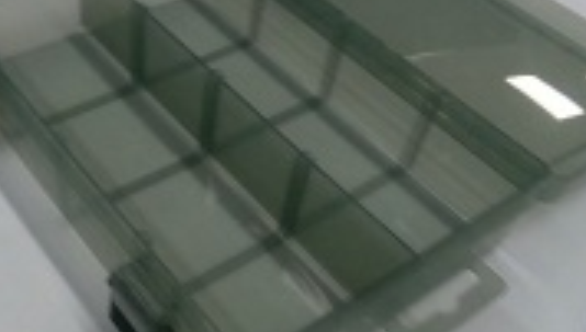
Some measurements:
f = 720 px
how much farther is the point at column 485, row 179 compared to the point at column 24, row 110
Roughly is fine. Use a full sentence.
The extra depth of the point at column 485, row 179 over the point at column 24, row 110 is 4 cm.
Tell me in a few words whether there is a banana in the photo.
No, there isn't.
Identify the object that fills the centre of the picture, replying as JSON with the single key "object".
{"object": "transparent plastic compartment box"}
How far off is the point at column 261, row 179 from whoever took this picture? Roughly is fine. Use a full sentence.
Looking through the camera, the point at column 261, row 179 is about 26 cm away.
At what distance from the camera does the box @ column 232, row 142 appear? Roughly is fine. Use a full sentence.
Along the camera's viewing axis, the box @ column 232, row 142 is 26 cm out.
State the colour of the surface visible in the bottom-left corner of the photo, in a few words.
Light grey
